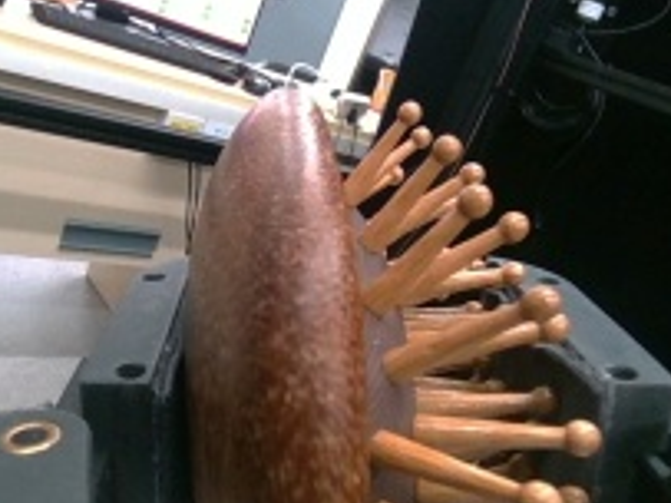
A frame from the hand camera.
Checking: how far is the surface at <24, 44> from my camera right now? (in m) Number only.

1.15

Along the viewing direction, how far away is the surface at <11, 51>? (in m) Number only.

1.11

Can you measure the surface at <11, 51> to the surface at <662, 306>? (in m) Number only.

1.16

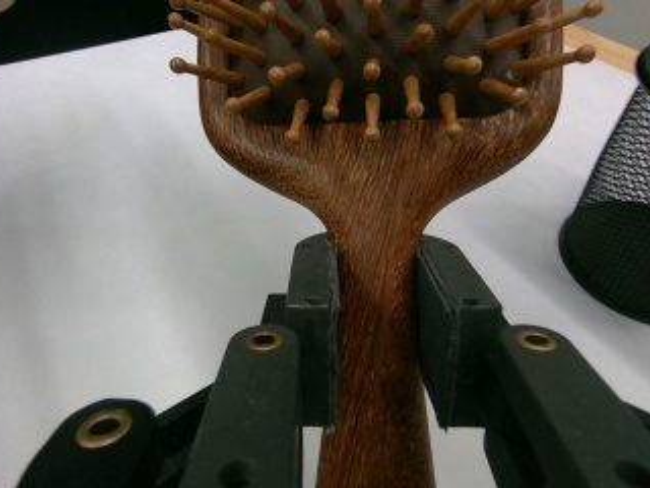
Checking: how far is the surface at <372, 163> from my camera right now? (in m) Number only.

0.09

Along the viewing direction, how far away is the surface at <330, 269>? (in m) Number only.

0.08

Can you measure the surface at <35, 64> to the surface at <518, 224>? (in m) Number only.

0.42

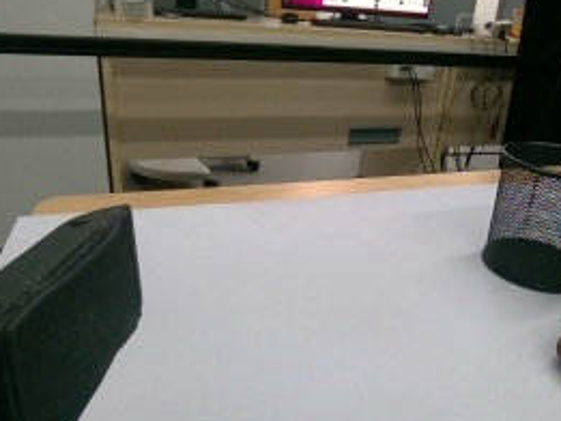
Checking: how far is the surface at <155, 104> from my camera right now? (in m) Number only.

1.44

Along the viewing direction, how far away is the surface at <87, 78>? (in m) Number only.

1.32

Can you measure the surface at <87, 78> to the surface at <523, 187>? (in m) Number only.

1.27

